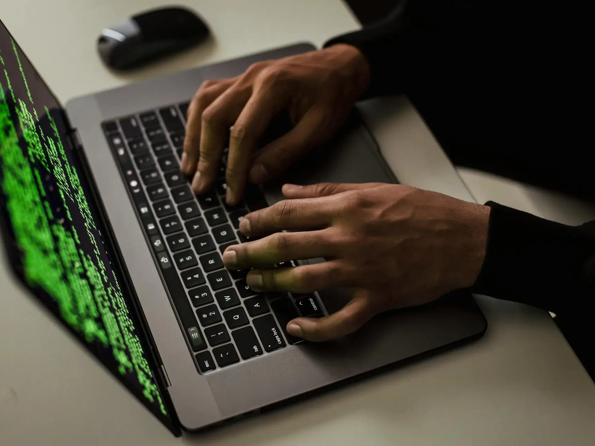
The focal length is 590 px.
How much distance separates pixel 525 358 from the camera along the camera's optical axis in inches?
24.9

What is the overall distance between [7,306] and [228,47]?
1.60 ft

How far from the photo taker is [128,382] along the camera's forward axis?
46cm

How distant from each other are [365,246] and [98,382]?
12.4 inches

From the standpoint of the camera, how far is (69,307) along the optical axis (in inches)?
16.5

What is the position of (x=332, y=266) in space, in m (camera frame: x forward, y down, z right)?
(0.62, 0.05, 0.04)

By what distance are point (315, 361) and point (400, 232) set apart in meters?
0.18

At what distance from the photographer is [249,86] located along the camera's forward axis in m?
0.78

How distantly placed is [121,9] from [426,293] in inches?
25.2

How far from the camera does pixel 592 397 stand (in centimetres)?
61

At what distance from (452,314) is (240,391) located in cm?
24

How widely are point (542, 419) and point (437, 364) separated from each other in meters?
0.11

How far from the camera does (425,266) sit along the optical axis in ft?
2.12

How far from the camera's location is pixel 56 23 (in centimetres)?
88

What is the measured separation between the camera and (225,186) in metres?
0.75

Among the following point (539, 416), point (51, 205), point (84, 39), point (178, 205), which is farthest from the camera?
point (84, 39)

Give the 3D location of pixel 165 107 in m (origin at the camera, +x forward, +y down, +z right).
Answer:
(0.81, -0.16, -0.18)

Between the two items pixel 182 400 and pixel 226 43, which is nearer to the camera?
pixel 182 400

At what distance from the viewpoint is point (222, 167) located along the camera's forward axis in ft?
2.53

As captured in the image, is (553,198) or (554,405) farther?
(553,198)

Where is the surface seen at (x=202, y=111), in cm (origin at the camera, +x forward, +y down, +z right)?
(77, -15, -12)

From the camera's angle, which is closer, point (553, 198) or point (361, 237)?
point (361, 237)

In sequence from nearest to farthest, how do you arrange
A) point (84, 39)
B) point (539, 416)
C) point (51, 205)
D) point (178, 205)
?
point (51, 205) < point (539, 416) < point (178, 205) < point (84, 39)
